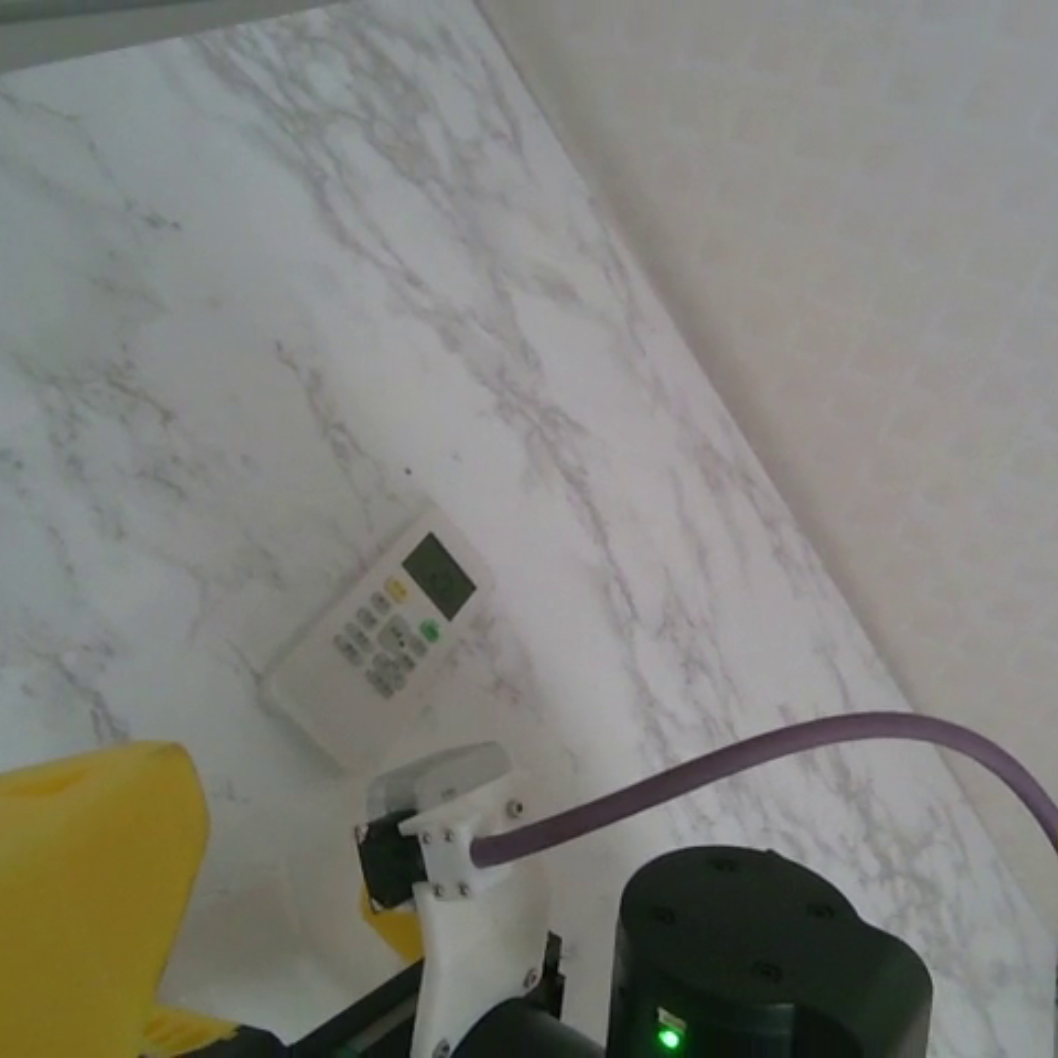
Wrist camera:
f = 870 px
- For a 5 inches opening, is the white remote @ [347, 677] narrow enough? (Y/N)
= Y.
